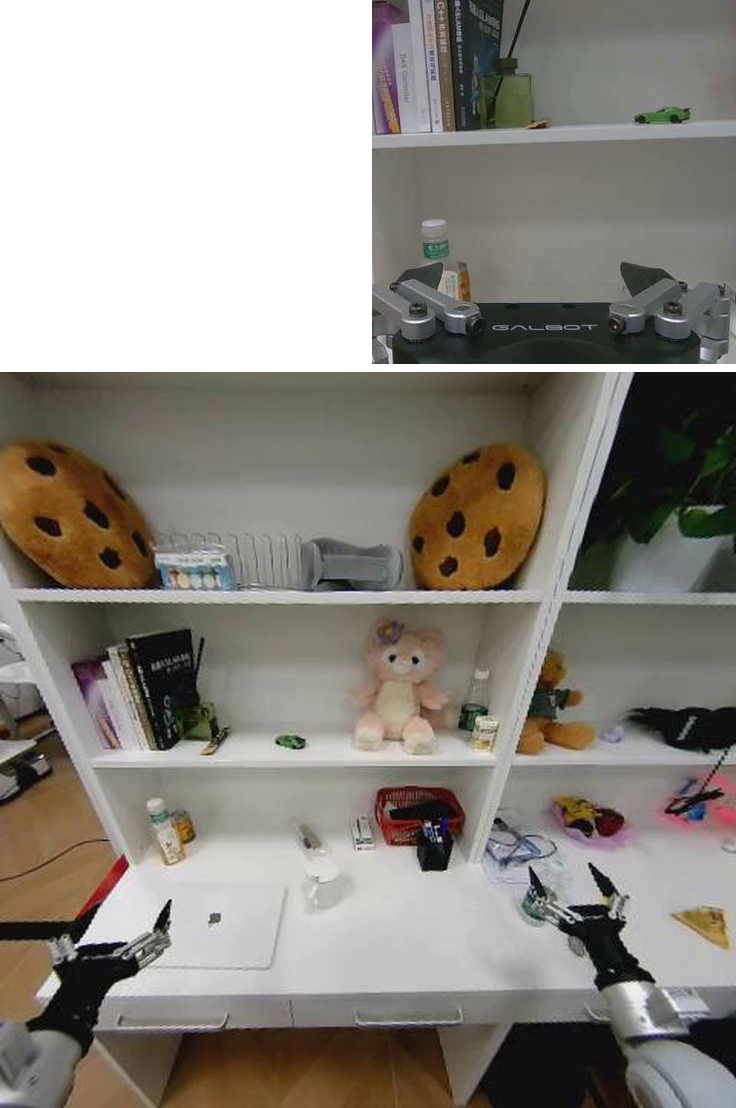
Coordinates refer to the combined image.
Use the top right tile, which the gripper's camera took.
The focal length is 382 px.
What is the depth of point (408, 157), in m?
0.762
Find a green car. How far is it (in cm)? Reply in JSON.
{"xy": [663, 116], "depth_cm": 57.6}
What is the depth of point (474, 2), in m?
0.605
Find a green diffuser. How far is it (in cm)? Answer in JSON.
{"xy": [507, 94], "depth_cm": 64.5}
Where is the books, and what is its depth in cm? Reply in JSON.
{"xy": [432, 41], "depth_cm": 58.2}
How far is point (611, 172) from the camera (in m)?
0.776
